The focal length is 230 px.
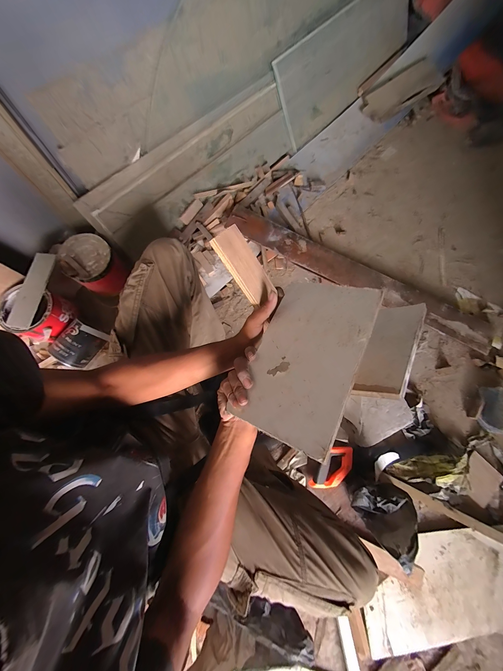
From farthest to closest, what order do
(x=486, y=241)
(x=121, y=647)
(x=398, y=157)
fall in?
1. (x=398, y=157)
2. (x=486, y=241)
3. (x=121, y=647)

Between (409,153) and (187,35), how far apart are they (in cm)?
102.5

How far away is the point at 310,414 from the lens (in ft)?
0.93

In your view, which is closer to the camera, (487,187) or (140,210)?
(140,210)

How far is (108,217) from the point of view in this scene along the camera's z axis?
2.395 feet

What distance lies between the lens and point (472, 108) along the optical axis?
112.0 centimetres

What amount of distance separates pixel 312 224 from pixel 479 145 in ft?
3.41

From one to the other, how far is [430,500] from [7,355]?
3.479 ft

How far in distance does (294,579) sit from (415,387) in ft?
2.24

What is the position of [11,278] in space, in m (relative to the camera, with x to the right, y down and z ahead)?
(-0.688, -0.164, 0.660)

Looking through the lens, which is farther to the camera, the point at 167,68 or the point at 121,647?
the point at 167,68

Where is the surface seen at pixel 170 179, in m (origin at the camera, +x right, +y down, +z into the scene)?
(-0.281, -0.539, 0.797)

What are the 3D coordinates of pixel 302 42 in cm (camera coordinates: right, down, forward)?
(19.4, -111.7, 87.9)

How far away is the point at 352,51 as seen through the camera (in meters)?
0.96

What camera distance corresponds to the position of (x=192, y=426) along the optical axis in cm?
45.6

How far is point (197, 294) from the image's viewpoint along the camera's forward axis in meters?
0.57

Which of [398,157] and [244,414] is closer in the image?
[244,414]

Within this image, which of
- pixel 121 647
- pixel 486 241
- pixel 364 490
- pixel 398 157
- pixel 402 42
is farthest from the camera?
pixel 402 42

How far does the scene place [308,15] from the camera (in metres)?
0.82

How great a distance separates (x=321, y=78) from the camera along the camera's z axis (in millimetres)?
936

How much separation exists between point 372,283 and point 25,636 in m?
1.01

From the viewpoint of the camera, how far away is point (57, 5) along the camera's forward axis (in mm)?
642

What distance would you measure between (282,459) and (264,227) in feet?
2.64
